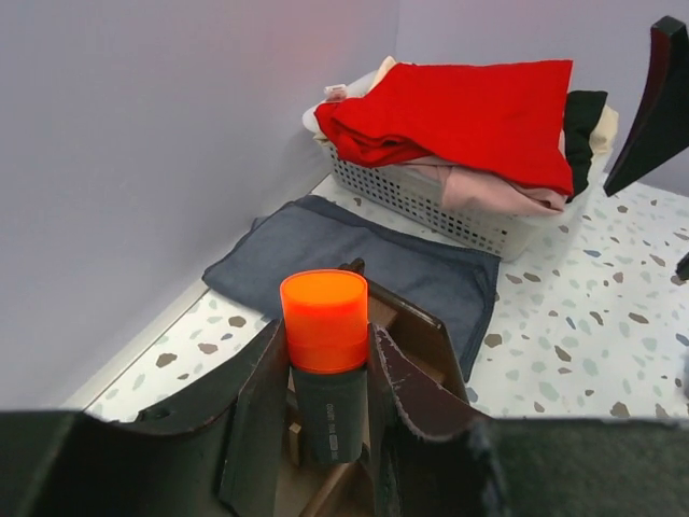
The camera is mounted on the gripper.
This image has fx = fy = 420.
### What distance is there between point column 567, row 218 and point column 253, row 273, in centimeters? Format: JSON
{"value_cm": 34}

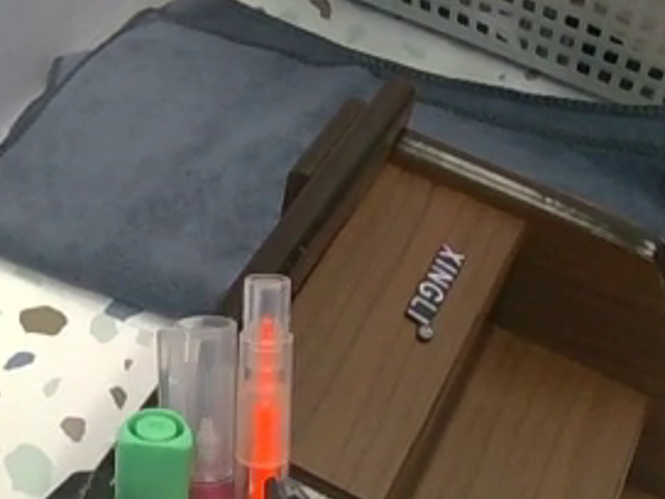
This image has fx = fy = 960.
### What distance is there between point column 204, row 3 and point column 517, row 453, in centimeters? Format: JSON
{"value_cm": 33}

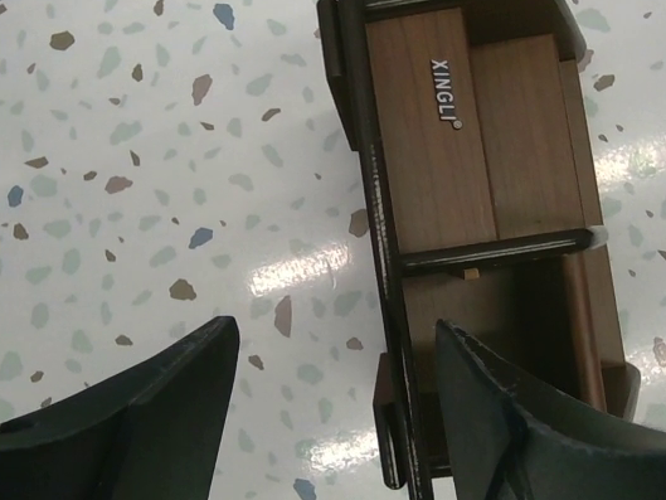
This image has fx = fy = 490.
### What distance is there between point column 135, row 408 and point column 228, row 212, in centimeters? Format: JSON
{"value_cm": 27}

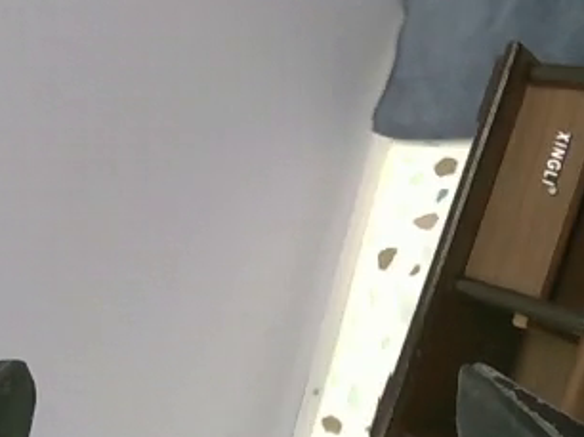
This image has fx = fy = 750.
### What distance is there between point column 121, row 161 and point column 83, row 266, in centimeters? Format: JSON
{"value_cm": 7}

